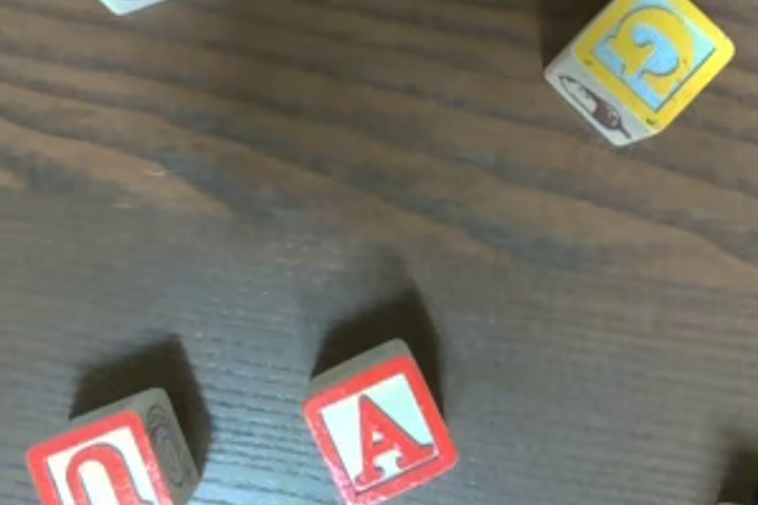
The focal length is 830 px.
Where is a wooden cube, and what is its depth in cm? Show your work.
Position in the image: (645, 57)
Edges: (597, 19), (685, 107)
Apparent size = √((685 - 597)² + (107 - 19)²) = 124 px
True size ≈ 3.0 cm
Distance from the camera = focal length · true size / apparent size = 830 · 3.0 / 124 = 20.1 cm
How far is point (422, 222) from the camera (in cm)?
23.0
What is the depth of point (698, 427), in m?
0.227
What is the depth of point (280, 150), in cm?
23.1
